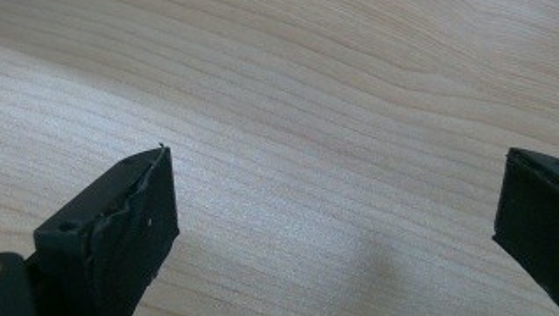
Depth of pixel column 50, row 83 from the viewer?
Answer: 14.2 cm
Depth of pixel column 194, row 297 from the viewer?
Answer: 12.1 cm
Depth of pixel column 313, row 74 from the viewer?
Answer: 15.4 cm
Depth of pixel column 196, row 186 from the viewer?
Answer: 13.3 cm
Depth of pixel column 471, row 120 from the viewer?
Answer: 15.3 cm
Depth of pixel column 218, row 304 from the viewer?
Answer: 12.1 cm
